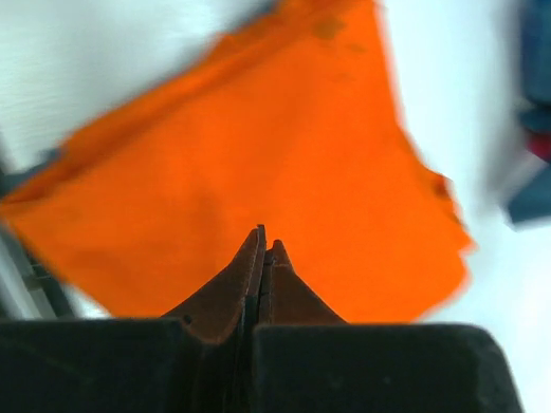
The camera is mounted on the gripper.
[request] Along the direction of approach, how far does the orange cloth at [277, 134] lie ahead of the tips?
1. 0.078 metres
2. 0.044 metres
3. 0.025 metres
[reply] 1
